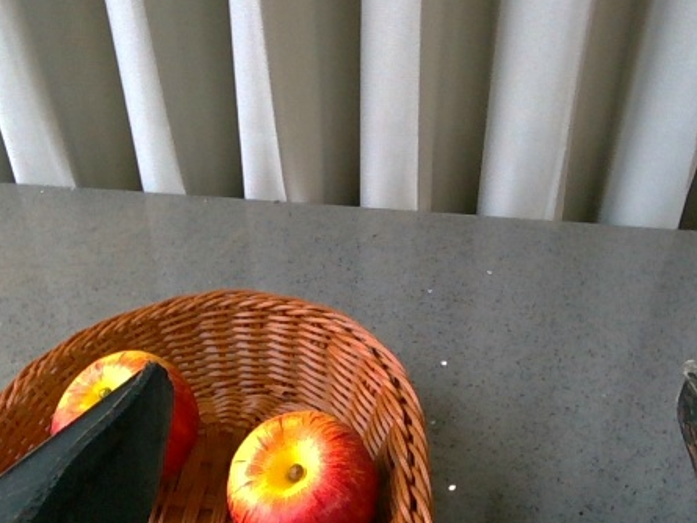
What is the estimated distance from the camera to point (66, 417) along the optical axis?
32.0 cm

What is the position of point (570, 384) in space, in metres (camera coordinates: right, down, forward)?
(0.160, 0.088, 0.446)

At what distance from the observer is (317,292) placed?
0.55 metres

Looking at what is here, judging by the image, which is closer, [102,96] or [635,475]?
[635,475]

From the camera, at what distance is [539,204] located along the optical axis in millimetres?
647

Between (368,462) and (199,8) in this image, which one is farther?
(199,8)

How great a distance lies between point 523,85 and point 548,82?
0.02 meters

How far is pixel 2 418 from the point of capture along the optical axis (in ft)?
1.09

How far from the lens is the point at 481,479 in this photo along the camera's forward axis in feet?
1.24

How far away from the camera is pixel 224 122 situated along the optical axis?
694mm

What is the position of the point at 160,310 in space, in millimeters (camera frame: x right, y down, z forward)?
(-121, 32, 405)

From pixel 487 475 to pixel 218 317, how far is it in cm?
19.7

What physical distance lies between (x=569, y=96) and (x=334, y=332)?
0.35 meters

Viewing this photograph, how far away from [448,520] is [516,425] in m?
0.09

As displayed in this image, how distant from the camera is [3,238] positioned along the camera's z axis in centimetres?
63.1

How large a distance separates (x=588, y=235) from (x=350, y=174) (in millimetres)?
263

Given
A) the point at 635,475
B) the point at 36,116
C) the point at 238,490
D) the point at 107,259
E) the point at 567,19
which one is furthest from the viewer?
the point at 36,116

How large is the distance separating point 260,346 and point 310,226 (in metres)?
0.25

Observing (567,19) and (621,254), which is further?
(621,254)

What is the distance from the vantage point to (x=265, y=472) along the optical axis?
288mm

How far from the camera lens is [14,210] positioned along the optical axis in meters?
0.68

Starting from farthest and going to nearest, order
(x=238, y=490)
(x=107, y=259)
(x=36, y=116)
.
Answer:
(x=36, y=116), (x=107, y=259), (x=238, y=490)

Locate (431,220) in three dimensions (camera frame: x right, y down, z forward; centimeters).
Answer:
(8.8, -4.4, 65.8)
